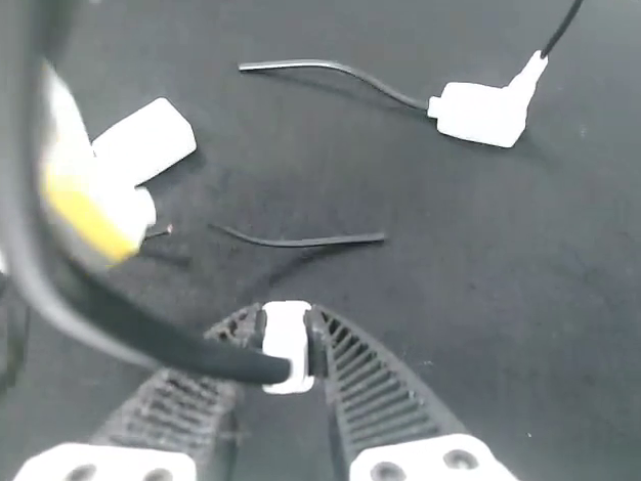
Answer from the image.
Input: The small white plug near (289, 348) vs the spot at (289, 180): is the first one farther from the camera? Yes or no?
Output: No.
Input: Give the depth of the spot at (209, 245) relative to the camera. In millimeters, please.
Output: Roughly 236mm.
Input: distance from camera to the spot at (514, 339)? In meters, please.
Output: Roughly 0.229m.
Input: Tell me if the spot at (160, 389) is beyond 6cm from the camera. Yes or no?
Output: Yes.
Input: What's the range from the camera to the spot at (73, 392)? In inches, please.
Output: Roughly 8.1in.
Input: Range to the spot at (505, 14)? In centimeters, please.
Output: Roughly 30.6cm.
